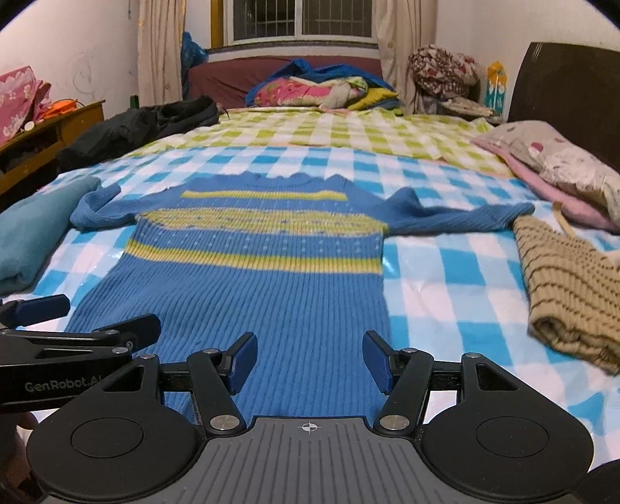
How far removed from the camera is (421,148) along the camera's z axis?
751 millimetres

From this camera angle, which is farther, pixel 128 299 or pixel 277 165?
pixel 277 165

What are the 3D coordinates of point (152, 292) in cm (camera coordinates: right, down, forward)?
(-17.0, 2.5, 27.6)

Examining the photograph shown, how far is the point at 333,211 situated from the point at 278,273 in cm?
14.2

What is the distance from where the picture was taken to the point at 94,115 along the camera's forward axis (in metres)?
1.112

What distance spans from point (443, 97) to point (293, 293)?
1.998 metres

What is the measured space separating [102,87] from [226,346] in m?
2.532

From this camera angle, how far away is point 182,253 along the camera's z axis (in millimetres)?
333

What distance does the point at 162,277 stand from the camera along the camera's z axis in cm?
29.9

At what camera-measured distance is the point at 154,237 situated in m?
0.351

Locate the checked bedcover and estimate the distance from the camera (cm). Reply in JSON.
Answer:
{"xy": [457, 271], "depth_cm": 31.8}

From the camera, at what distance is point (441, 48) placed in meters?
1.427

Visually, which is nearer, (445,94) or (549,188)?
(549,188)

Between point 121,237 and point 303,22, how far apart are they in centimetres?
250.5

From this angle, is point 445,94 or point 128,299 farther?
point 445,94

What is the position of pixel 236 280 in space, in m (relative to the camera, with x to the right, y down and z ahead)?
(-0.078, 0.013, 0.298)

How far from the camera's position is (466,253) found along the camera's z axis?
1.116ft

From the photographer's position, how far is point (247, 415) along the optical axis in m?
0.187

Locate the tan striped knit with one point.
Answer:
[570,287]
